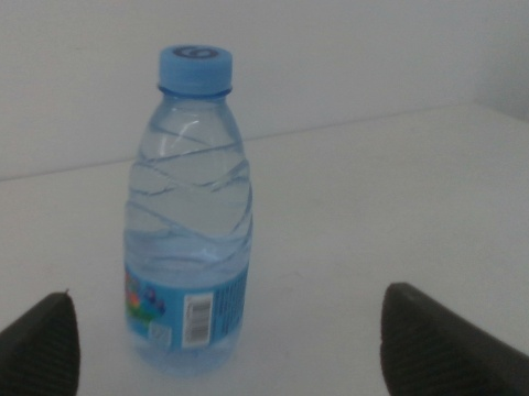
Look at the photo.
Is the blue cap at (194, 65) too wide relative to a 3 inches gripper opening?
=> No.
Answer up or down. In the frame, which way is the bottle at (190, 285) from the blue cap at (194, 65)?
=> Down.
